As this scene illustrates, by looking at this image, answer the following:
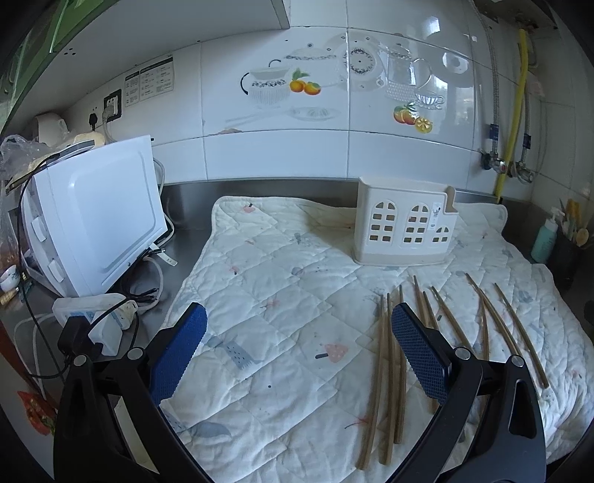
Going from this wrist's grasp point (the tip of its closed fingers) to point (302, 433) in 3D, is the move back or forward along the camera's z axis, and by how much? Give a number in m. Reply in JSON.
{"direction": "forward", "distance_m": 0.022}

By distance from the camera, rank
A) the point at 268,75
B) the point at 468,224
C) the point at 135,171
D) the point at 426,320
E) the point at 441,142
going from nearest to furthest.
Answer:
the point at 426,320
the point at 135,171
the point at 268,75
the point at 441,142
the point at 468,224

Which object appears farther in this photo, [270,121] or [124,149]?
[270,121]

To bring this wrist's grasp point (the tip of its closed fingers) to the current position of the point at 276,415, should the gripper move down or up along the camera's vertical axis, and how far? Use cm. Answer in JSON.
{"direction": "down", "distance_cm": 13.1}

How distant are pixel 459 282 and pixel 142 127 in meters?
0.799

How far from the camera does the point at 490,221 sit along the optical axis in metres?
0.469

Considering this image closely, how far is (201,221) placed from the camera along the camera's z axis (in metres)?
0.544

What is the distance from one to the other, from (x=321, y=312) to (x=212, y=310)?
5.97 inches

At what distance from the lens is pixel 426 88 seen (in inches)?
14.67

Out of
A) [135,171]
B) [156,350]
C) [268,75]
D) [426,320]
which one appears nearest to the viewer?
[156,350]

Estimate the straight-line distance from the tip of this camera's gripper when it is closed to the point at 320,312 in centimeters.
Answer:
17.8

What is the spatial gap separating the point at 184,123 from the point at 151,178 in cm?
15.3

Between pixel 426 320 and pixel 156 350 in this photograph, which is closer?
pixel 156 350

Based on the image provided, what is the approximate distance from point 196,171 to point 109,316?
1.292 ft

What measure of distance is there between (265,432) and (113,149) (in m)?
0.476

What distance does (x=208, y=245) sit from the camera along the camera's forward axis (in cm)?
45.6

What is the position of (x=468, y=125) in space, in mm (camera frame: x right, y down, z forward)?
(418, -284, 397)

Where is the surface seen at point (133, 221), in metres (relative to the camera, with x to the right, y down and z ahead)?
(-0.335, -0.039, 0.371)

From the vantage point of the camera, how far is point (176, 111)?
429mm

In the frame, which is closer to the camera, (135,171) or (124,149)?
(124,149)

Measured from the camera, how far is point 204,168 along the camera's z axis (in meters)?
0.500

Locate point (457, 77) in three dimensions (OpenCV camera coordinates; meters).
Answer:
(0.380, -0.392, 0.340)

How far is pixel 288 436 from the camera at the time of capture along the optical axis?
15.0cm

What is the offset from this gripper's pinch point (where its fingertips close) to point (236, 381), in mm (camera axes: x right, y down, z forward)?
(-66, 113, 72)

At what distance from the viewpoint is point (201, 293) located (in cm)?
32.3

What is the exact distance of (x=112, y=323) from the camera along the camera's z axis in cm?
22.3

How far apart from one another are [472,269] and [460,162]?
0.901ft
